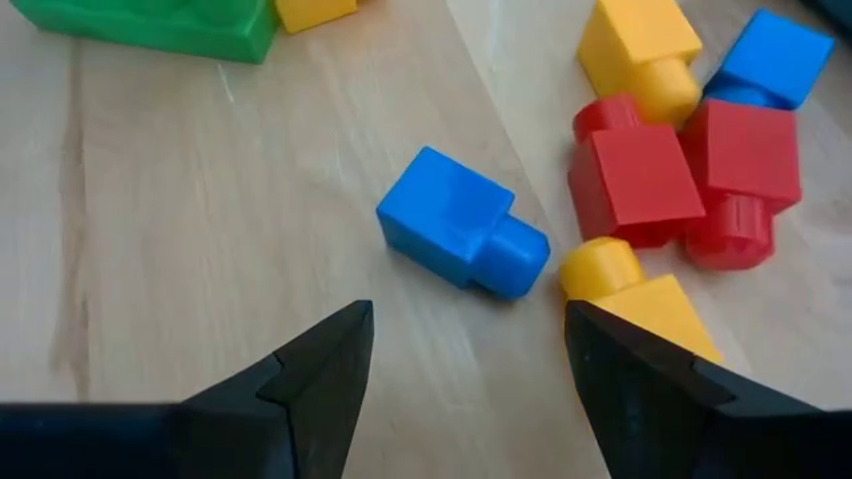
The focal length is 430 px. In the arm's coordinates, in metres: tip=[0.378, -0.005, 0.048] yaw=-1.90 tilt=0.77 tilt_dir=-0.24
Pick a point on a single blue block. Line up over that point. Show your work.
Single blue block: pixel (459, 240)
Where the gripper would land: (469, 351)
Gap right in the image: about -0.003 m
Gap up in the image: about 0.032 m
Image right, in the arm's axes = (cos(yaw), sin(yaw)) = (cos(-1.90), sin(-1.90)) = (-0.323, -0.946)
Image up, in the arm's axes = (-sin(yaw), cos(yaw)) = (0.946, -0.323)
Move = gap right * image right + gap up * image up = -0.003 * (-0.323, -0.946) + 0.032 * (0.946, -0.323) = (0.031, -0.007) m
Target = tip + move = (0.378, -0.005) + (0.031, -0.007) = (0.409, -0.012) m
Length of the move = sqrt(0.031^2 + (-0.007)^2) = 0.032 m
Lined up before moving (within 0.02 m)? 0.032 >= 0.02, so no
